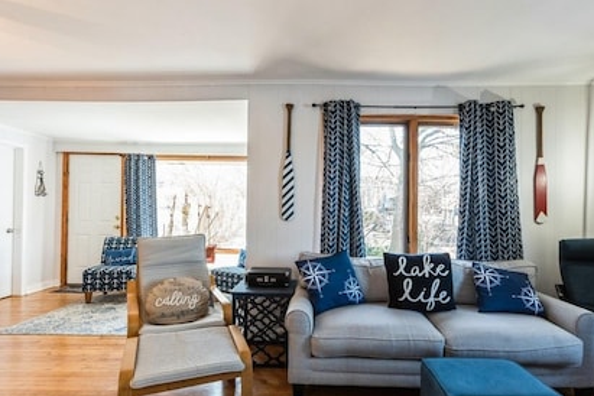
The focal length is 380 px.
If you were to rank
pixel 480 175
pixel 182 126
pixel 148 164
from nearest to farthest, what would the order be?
pixel 480 175 → pixel 182 126 → pixel 148 164

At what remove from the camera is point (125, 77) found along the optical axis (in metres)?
3.64

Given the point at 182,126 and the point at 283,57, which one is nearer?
the point at 283,57

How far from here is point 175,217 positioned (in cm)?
623

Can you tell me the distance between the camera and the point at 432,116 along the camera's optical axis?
3628 millimetres

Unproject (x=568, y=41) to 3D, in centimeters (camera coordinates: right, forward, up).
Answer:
(194, 277, 111)

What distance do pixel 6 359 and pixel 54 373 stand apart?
57cm

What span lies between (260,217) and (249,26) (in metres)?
1.65

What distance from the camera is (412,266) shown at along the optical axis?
2902 mm

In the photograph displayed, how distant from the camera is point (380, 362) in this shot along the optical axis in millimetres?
2393

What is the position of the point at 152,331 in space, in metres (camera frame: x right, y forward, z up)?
(-0.97, 2.55, -0.90)

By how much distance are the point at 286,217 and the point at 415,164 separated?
1318mm

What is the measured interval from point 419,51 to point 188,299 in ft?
8.36

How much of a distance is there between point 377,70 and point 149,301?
261 cm

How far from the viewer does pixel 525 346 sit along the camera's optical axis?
231cm

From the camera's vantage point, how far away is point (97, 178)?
6005mm

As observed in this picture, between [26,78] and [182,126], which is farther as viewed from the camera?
[182,126]

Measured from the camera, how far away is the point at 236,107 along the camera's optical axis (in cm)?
398

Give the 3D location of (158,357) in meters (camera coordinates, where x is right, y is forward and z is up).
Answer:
(-0.79, 2.15, -0.91)

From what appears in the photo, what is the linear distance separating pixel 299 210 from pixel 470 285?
1.59 metres

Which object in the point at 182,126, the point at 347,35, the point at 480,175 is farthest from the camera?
the point at 182,126

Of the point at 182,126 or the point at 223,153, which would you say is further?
the point at 223,153

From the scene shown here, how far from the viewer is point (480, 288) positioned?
2850 mm
